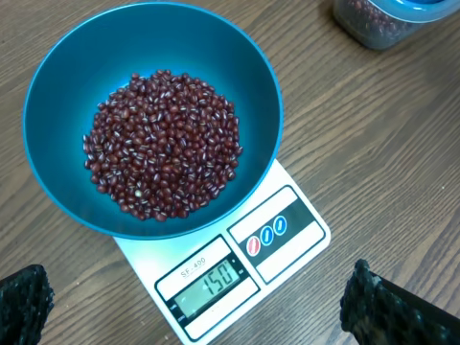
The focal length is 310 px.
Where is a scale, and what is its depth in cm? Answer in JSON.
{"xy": [208, 271], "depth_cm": 25.4}
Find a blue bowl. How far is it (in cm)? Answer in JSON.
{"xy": [145, 37], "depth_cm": 24.5}
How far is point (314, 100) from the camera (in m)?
0.32
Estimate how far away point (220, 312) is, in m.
0.25
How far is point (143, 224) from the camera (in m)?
0.23
